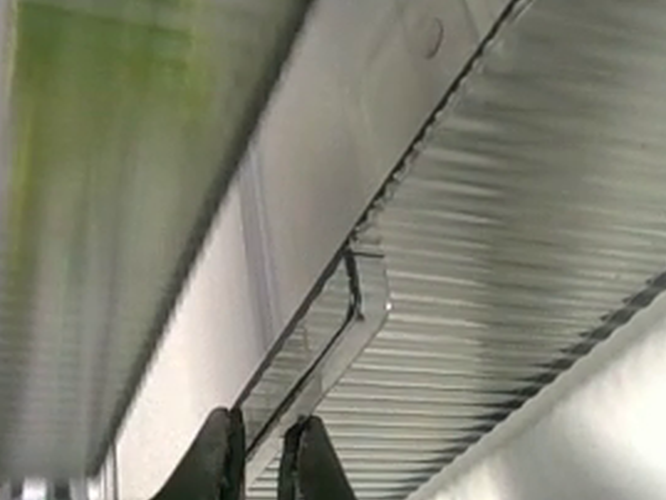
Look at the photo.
> Give me the direct distance from pixel (479,355) to pixel (127,305).
(1) 13.8 cm
(2) 7.5 cm
2
> Give me the direct distance from pixel (330,323) to pixel (602,58).
(1) 5.2 cm
(2) 7.9 cm
1
> Give me the direct distance from pixel (501,332) to pixel (481,139).
(1) 4.3 cm
(2) 2.5 cm
1
> i need the depth for pixel (330,323)
(1) 29.6 cm
(2) 13.6 cm
2
> how far away is pixel (501,332) from the camera in this shot
(1) 14.8 cm
(2) 8.5 cm
(3) 25.7 cm
1
> Depth to pixel (602,58), please.
(1) 6.0 cm
(2) 18.5 cm
(3) 10.5 cm
(4) 3.4 cm
3
> Say which is nearer to the lens: pixel (481,139) or pixel (595,273).
(1) pixel (595,273)
(2) pixel (481,139)
2
